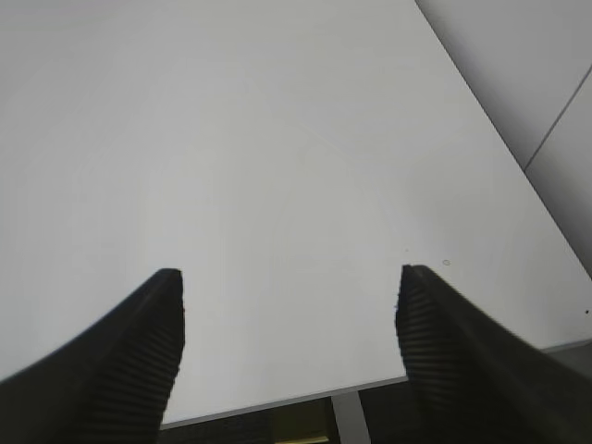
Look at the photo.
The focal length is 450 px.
Input: which of point (x=127, y=129) and point (x=18, y=353) does the camera see from farther away
Output: It's point (x=127, y=129).
Input: depth of point (x=39, y=304)
Report lengths in cm.
Output: 34.7 centimeters or so.
Input: Looking at this photo, is point (x=228, y=276) farther from the camera than point (x=146, y=125)? Return a boolean.
Output: False
